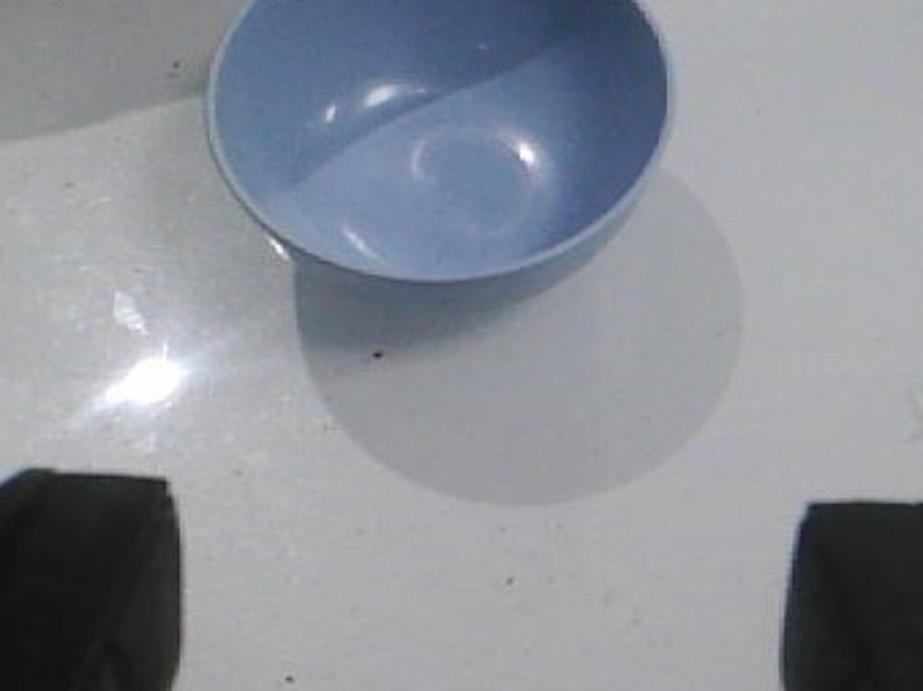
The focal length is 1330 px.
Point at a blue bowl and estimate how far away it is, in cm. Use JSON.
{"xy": [439, 99], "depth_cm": 43.8}
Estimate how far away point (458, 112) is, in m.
0.438
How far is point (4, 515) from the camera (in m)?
0.101
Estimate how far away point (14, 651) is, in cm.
8.7
